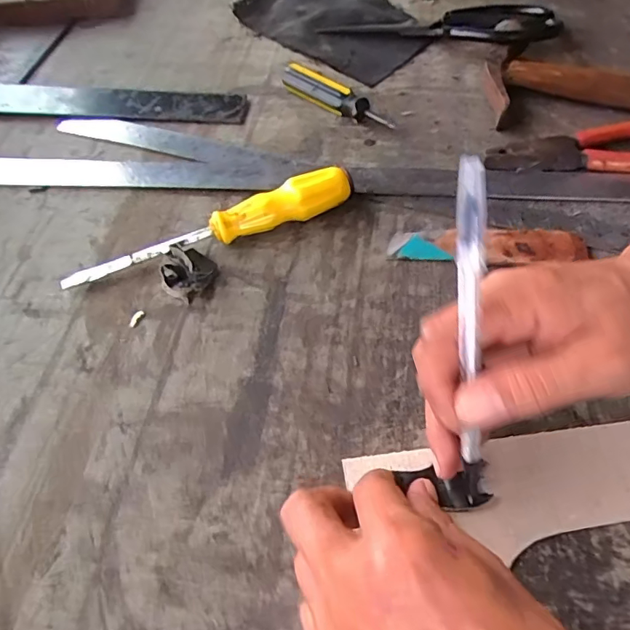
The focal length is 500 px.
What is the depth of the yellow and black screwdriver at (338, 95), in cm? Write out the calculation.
Opposite edges: (283, 71), (395, 127)
True span parallel to the image plane ≈ 10.4 cm
Span in pixels = √((395 − 283)² + (127 − 71)²) = 125 px
Distance from the camera = focal length × true span / span in pixels = 500 × 10.4 / 125 = 41.6 cm
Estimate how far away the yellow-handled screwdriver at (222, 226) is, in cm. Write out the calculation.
Opposite edges: (63, 279), (351, 193)
True span parallel to the image plane ≈ 20.5 cm
Span in pixels = √((351 − 63)² + (279 − 193)²) = 301 px
Distance from the camera = focal length × true span / span in pixels = 500 × 20.5 / 301 = 34.1 cm
